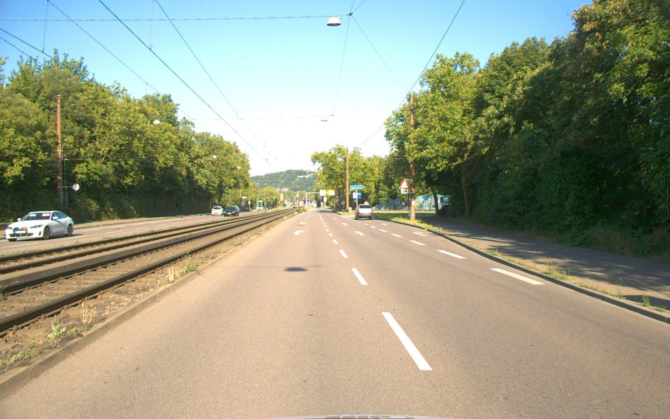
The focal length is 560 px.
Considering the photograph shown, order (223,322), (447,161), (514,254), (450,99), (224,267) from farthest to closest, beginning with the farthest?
1. (450,99)
2. (447,161)
3. (514,254)
4. (224,267)
5. (223,322)

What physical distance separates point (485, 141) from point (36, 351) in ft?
109

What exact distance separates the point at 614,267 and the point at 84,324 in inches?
433

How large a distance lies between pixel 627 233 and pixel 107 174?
2289 inches

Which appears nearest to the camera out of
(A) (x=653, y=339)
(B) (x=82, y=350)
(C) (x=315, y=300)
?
(B) (x=82, y=350)

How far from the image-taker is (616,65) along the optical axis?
16209mm

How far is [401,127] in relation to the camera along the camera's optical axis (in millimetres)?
65210

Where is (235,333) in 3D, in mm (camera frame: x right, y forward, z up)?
(-1234, 6592, -1421)

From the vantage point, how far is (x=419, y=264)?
14528mm

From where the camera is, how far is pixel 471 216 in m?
48.5

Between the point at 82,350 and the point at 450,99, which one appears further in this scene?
the point at 450,99

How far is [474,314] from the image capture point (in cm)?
790

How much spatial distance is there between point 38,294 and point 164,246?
1004 centimetres

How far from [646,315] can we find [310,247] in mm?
13433

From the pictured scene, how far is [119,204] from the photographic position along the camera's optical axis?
69.7 metres

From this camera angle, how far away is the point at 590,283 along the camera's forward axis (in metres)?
10.5

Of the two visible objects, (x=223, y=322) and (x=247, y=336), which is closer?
(x=247, y=336)

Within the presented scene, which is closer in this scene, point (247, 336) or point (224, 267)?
point (247, 336)

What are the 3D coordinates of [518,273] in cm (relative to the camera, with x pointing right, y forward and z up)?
(397, 1256, -144)

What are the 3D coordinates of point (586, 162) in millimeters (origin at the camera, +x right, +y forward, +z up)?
(9478, 21748, 1611)

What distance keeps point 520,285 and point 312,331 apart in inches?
214

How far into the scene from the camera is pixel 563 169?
22.4 metres

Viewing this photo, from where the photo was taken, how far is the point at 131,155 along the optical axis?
68.8 m
